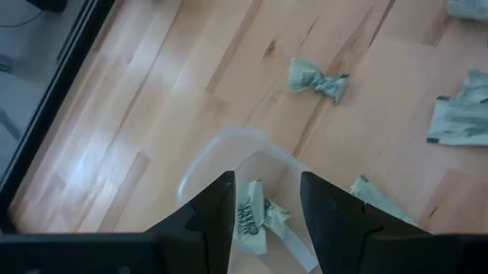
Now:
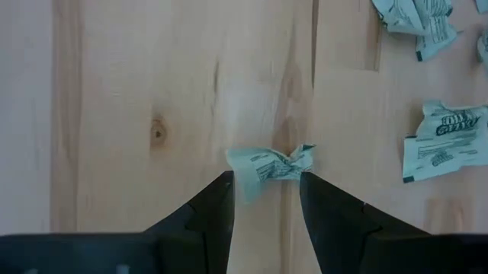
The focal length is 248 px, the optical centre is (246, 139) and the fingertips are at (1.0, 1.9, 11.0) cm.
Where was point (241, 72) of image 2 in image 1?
[325, 29]
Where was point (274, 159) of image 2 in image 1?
[316, 72]
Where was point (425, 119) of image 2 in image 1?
[465, 89]
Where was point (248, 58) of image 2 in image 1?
[332, 22]
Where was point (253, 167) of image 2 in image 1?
[302, 70]
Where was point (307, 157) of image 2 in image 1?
[341, 81]
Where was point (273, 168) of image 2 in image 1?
[313, 76]
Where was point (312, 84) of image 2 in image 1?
[369, 44]
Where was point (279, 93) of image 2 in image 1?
[343, 44]
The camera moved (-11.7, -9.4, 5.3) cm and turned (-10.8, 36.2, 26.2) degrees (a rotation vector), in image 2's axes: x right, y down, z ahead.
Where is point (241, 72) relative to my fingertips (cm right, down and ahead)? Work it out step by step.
Same point in image 1: (325, 29)
Lens distortion: small
Without the rotation = (325, 29) rotated by (10.8, -36.2, -26.2) degrees = (85, -33)
Disparity in x = 85 − 241 = -156 px
Pixels from centre = 85 − 246 = -161 px
Depth = (focal length × move right − pixels from centre × move ahead) ÷ disparity = (248 × (-11.7) − (-161) × 5.3) ÷ (-156) = (-2901.6 − (-853.3)) ÷ (-156) = -2048.3 ÷ (-156) = 13.1 cm
Right of the camera = (x − centre x) × depth ÷ focal length = (241 − 246) × 13.1 ÷ 248 = -0.3 cm
Down from the camera = (y − centre y) × depth ÷ focal length = (72 − 139) × 13.1 ÷ 248 = -3.5 cm
Offset = (right, down, depth) − fingertips = (-0.3, -3.5, 13.1) − (1.0, 1.9, 11.0) = (-1.3, -5.4, 2.1) cm
Is that point where the fingertips would close? no
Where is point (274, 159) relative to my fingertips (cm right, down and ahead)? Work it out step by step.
Same point in image 1: (316, 72)
Lens distortion: small
Without the rotation = (316, 72) rotated by (10.8, -36.2, -26.2) degrees = (101, 23)
Disparity in x = 101 − 274 = -173 px
Pixels from centre = 101 − 246 = -145 px
Depth = (focal length × move right − pixels from centre × move ahead) ÷ disparity = (248 × (-11.7) − (-145) × 5.3) ÷ (-173) = (-2901.6 − (-768.5)) ÷ (-173) = -2133.1 ÷ (-173) = 12.3 cm
Right of the camera = (x − centre x) × depth ÷ focal length = (274 − 246) × 12.3 ÷ 248 = 1.4 cm
Down from the camera = (y − centre y) × depth ÷ focal length = (159 − 139) × 12.3 ÷ 248 = 1.0 cm
Offset = (right, down, depth) − fingertips = (1.4, 1.0, 12.3) − (1.0, 1.9, 11.0) = (0.4, -0.9, 1.3) cm
Is that point where the fingertips would close? no
